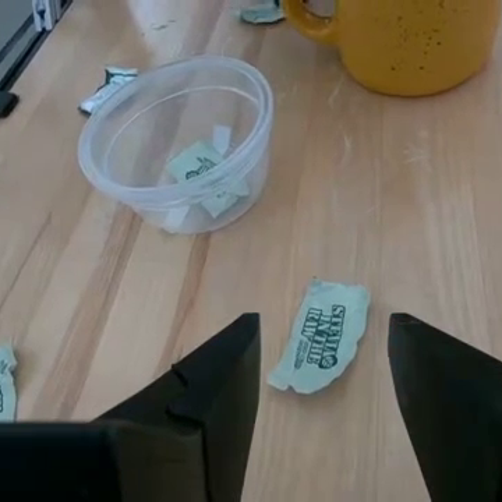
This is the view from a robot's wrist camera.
How much approach distance remains between the fingertips and the small pale green-and-white paper sachet? Reply in plain English.
About 0.077 m.
in the cam frame, jaws up or down toward the small pale green-and-white paper sachet
Reply in plain English.
Down, in its own frame.
